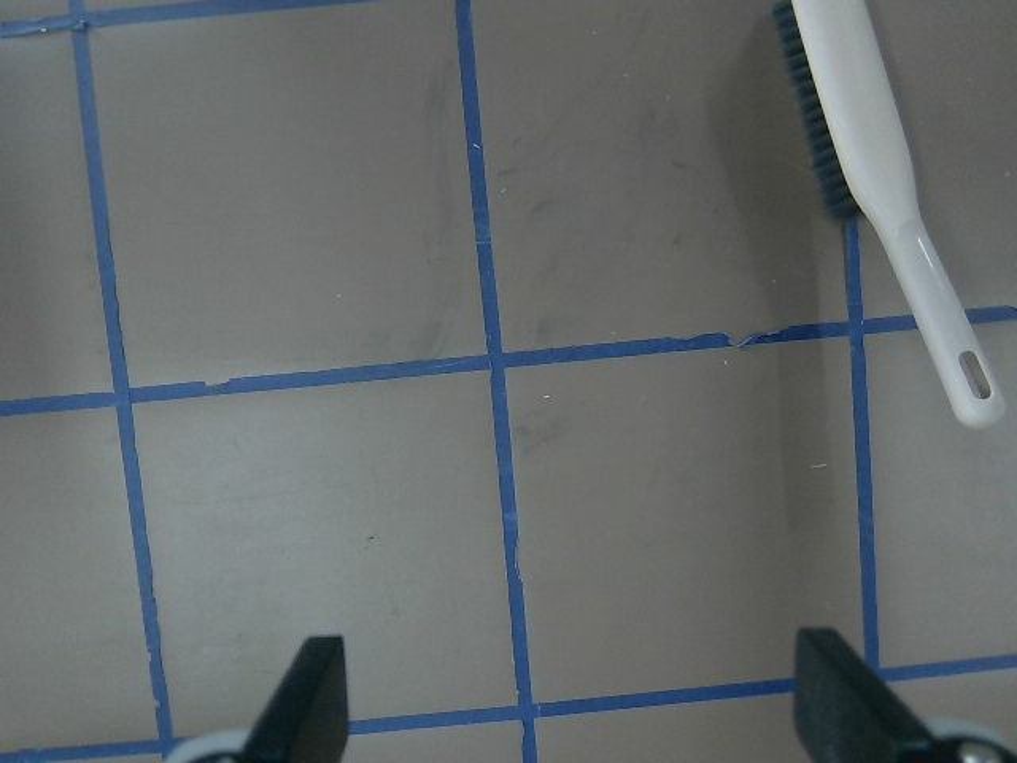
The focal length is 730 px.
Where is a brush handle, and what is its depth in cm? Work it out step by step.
Pixel: (965, 374)
Edge pixels: (902, 225), (987, 425)
Apparent size = √((987 - 902)² + (425 - 225)²) = 217 px
True size ≈ 12.2 cm
Depth = focal length × true size / apparent size = 730 × 12.2 / 217 = 41.0 cm
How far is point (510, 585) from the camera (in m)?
0.497
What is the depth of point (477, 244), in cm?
47.8
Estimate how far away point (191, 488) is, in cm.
48.7
